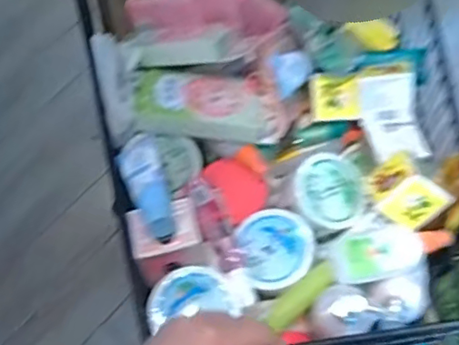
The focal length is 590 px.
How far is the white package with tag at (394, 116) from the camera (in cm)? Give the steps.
Endpoints: (396, 71), (415, 159)
Actual size ≈ 11.6 cm
Apparent size = √((415 - 396)² + (159 - 71)²) = 90 px
Distance = focal length · actual size / apparent size = 590 · 11.6 / 90 = 76.0 cm
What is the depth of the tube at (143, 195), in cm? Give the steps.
Endpoints: (135, 135), (165, 243)
Actual size ≈ 12.8 cm
Apparent size = √((165 - 135)² + (243 - 135)²) = 112 px
Distance = focal length · actual size / apparent size = 590 · 12.8 / 112 = 67.4 cm
